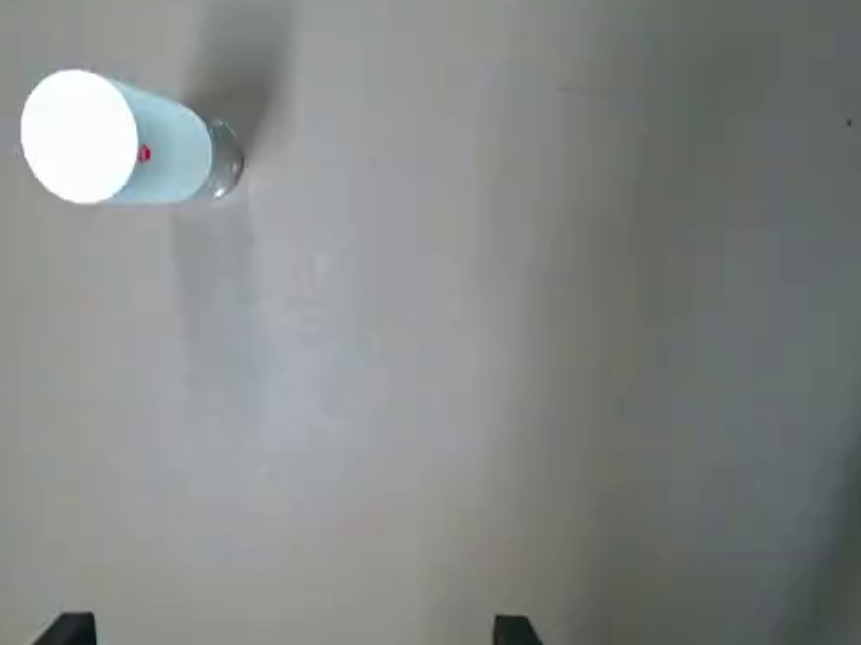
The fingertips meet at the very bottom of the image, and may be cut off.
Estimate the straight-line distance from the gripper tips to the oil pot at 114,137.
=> 25.7 cm
